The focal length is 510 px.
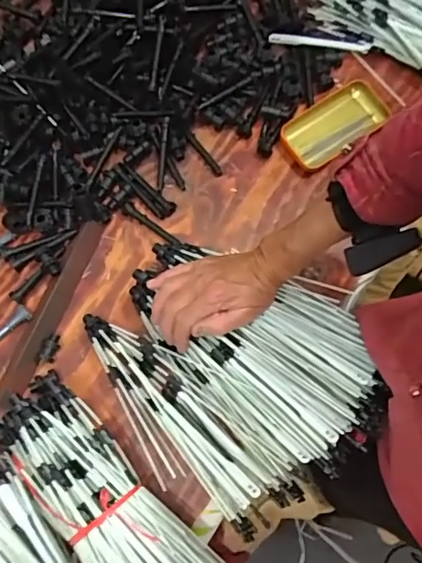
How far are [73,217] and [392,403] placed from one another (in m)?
0.46

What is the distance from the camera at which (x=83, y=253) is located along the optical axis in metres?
0.69

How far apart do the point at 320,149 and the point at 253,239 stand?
0.18 m

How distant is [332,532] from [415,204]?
1127 millimetres

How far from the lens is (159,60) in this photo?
29.88 inches

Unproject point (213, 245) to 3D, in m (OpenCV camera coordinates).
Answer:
(0.002, -0.046, 0.706)

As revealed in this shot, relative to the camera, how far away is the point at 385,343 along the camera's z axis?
1.808ft

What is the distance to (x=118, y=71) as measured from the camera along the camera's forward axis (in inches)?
29.27

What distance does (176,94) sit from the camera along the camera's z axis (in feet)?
2.54

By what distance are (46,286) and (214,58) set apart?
1.333 feet

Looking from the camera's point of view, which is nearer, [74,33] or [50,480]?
[50,480]

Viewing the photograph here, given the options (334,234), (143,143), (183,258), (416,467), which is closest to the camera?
(416,467)

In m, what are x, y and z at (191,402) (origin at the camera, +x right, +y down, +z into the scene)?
(-0.023, 0.144, 0.588)

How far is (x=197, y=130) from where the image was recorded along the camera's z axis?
76.0 centimetres

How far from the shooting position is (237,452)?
1.877 ft

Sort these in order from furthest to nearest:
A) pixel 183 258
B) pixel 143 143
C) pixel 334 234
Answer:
pixel 143 143 → pixel 183 258 → pixel 334 234

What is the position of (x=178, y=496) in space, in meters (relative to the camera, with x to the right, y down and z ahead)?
(-0.039, 0.264, 0.600)

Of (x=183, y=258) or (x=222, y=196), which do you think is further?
(x=222, y=196)

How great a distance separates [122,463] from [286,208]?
40.4 cm

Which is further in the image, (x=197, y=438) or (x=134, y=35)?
(x=134, y=35)

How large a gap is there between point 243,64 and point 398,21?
0.23 meters

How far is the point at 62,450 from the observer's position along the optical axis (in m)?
0.51

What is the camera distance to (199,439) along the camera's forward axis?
1.885ft
